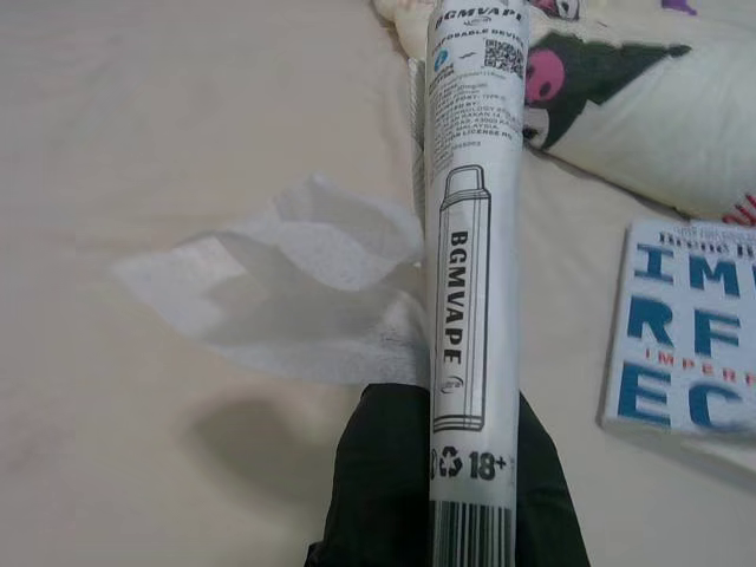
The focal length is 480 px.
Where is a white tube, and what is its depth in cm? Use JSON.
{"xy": [476, 59], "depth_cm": 9.8}
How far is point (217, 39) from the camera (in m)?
0.569
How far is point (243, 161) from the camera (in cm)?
39.7
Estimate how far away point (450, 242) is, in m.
0.081
